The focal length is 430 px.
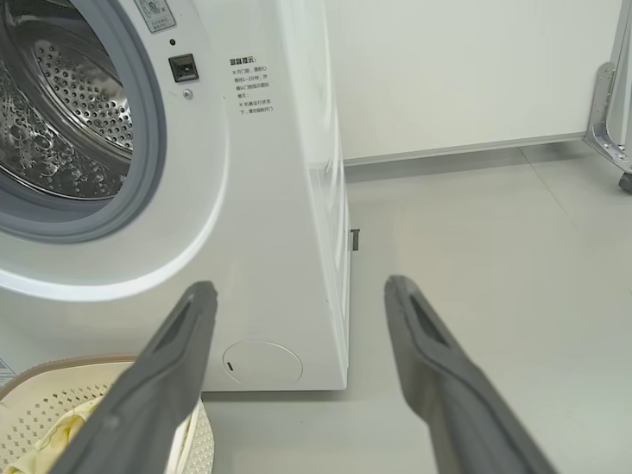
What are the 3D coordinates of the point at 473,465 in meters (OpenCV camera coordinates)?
(0.023, 0.034, 0.064)

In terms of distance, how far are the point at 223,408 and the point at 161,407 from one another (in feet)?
1.934

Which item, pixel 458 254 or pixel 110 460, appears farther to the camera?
pixel 458 254

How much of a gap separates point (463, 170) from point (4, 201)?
93.6 cm

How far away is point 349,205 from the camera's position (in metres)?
1.016

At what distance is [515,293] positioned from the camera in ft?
2.338

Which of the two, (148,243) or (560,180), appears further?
(560,180)

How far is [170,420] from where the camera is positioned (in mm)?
79

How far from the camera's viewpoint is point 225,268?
46.5cm

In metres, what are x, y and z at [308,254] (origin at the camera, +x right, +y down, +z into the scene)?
(-0.008, 0.018, 0.444)

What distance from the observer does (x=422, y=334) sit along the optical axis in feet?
0.289

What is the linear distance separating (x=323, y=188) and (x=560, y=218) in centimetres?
61.3

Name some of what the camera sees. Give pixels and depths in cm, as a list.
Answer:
- basket (35, 410): 54.3 cm

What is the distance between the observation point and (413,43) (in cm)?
88.7

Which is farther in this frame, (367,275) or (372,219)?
(372,219)

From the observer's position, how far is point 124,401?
2.80 inches

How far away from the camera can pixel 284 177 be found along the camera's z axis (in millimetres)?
394

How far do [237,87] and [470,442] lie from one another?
0.331 meters
